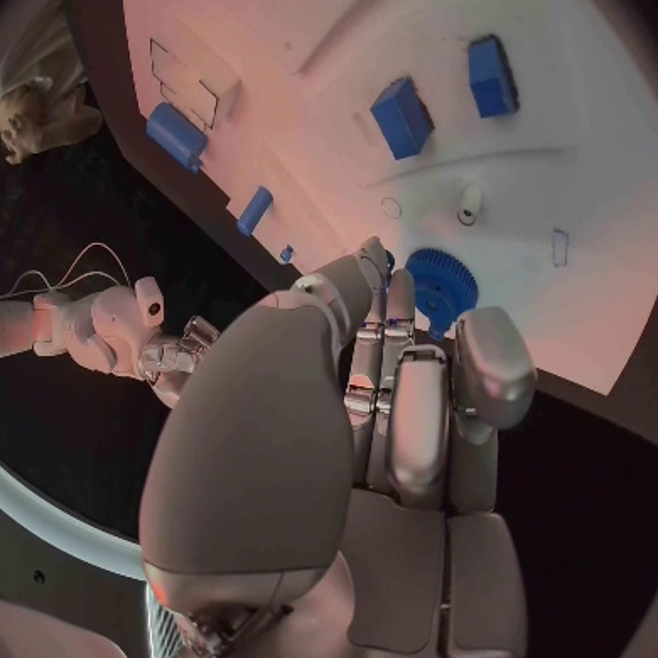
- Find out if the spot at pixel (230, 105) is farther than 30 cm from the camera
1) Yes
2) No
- 2
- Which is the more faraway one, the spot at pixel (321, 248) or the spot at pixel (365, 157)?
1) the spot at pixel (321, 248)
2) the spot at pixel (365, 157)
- 1
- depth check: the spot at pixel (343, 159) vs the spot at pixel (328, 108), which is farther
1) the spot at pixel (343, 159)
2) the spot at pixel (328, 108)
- 1
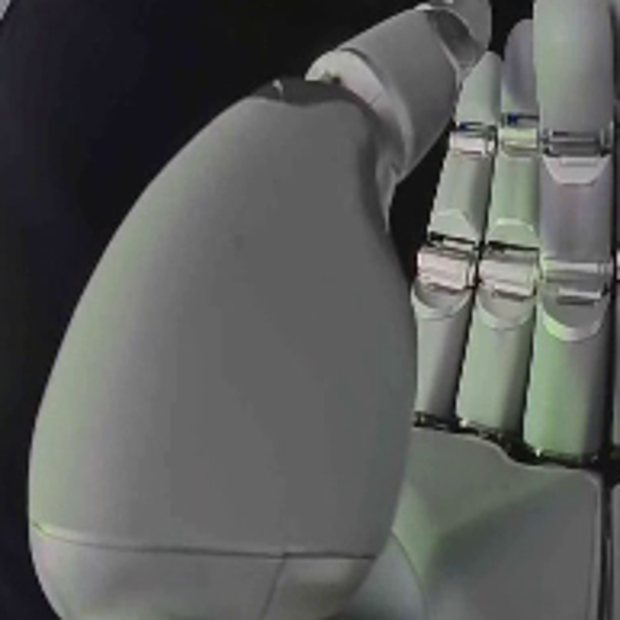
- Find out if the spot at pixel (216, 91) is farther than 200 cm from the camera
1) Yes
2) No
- 2
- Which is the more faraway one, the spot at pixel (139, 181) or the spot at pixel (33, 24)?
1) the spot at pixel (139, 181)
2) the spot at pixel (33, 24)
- 2
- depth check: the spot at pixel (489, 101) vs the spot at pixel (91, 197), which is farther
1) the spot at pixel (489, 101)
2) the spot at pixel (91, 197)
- 2
